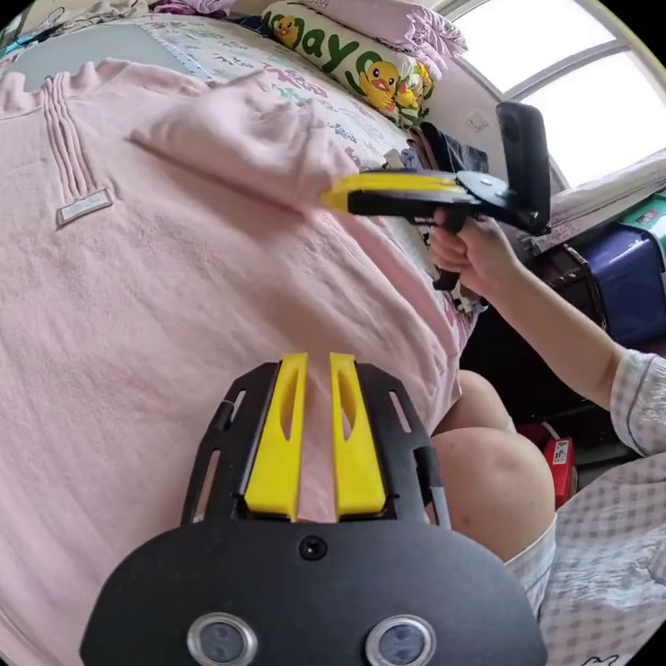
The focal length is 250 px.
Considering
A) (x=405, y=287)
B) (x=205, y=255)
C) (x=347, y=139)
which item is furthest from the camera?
(x=347, y=139)

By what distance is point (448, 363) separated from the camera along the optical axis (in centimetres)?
36.2

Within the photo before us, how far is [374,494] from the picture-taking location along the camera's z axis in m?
0.060

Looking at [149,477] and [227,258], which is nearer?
[149,477]

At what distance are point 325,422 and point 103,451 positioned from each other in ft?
0.504

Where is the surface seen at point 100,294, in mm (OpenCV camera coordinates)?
(-151, -28, 120)

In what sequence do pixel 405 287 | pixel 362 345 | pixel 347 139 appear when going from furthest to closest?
pixel 347 139 > pixel 405 287 > pixel 362 345

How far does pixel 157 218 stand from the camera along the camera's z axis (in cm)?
15.9

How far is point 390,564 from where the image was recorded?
0.126 feet

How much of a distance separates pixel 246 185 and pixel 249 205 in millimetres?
24

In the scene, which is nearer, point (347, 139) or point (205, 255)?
point (205, 255)

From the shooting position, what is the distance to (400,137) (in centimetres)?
85.3

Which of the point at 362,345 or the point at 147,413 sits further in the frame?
the point at 362,345

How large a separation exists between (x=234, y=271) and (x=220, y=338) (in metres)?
0.058

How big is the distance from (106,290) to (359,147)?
0.571 metres

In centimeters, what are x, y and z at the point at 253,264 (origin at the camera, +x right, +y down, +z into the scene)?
(-6.5, -5.8, 20.0)

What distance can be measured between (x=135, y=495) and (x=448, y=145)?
2.266ft

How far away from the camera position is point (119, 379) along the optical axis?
115mm

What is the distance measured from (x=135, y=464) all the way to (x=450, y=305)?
505 mm

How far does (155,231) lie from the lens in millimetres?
156

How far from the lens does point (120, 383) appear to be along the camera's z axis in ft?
0.376

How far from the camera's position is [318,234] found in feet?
0.849

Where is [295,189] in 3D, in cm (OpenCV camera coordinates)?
(-3.5, -14.1, 22.4)
